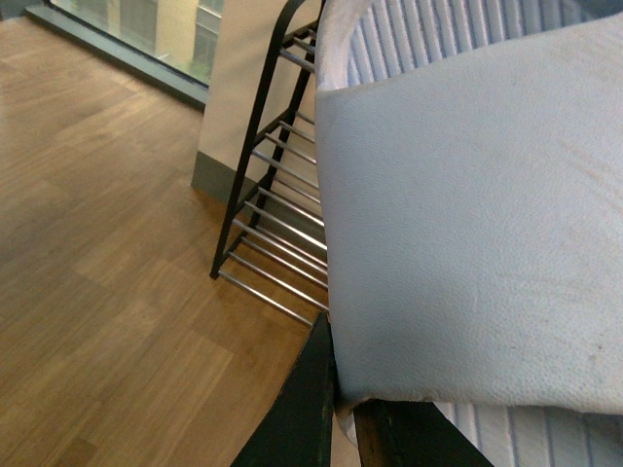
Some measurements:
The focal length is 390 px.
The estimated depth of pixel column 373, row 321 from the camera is 7.1 cm.
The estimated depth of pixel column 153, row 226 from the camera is 81.7 cm.
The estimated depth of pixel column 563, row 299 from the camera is 5.9 cm.
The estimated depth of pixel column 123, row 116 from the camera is 104.0 cm.
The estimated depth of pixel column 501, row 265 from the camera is 6.2 cm.
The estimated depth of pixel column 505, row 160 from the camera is 6.7 cm.
